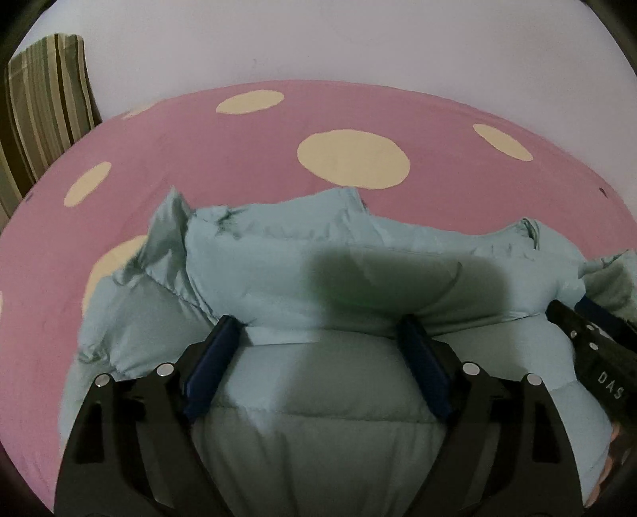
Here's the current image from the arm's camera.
Measured from the camera, the jacket at (x=319, y=271) is 121 millimetres away.
Ranking the spot at pixel (x=236, y=86) and the bed at (x=198, y=159) by depth, the farther comes out as the spot at pixel (x=236, y=86).
Measured point to point, the jacket at (x=319, y=271) and the bed at (x=198, y=159) are 196 millimetres apart.
The distance from the camera to the spot at pixel (x=299, y=247) comes out to 124 millimetres.
Of the two, the spot at pixel (x=331, y=123) and the spot at pixel (x=305, y=159), the farther is the spot at pixel (x=331, y=123).
